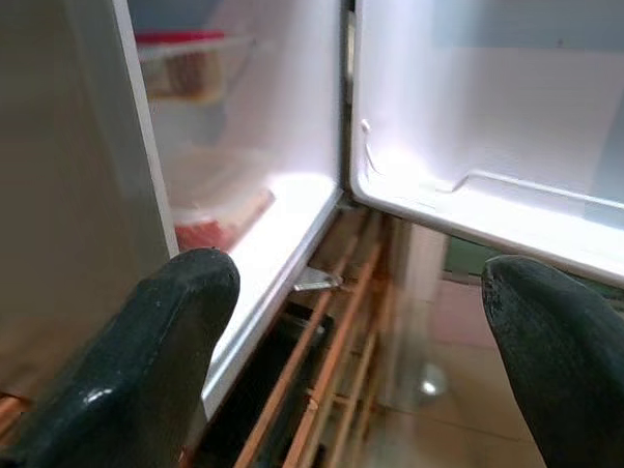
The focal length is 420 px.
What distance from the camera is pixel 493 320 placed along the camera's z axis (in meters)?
0.097

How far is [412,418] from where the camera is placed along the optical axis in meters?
1.002

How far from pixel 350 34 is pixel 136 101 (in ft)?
1.293

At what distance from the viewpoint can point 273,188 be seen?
471 millimetres

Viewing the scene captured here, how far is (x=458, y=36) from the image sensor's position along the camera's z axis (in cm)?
44.9

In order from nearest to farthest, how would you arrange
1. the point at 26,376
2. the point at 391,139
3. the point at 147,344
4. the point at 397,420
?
the point at 147,344 → the point at 26,376 → the point at 391,139 → the point at 397,420

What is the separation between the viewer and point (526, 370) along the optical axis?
0.080 meters

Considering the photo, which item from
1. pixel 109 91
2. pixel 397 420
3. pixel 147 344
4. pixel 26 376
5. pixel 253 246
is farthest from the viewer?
pixel 397 420

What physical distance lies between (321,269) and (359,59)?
9.81 inches

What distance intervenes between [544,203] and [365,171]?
0.693 feet

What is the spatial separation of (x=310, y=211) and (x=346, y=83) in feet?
0.532

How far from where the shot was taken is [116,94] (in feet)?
0.481

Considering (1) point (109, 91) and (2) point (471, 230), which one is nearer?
(1) point (109, 91)

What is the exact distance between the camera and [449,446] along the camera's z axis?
0.943 metres

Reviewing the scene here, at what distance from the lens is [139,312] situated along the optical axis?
68mm

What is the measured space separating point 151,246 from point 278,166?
0.406 m

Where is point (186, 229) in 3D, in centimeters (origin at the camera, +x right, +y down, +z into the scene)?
(-10.5, -0.4, 35.5)

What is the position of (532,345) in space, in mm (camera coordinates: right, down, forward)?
(41, 21, 78)

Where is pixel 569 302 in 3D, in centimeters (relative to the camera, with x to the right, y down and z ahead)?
(4.4, 1.2, 7.1)

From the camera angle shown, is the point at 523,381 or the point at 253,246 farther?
the point at 253,246

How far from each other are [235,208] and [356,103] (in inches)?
8.30

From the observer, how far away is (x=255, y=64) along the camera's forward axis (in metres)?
0.514

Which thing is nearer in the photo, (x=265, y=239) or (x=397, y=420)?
(x=265, y=239)
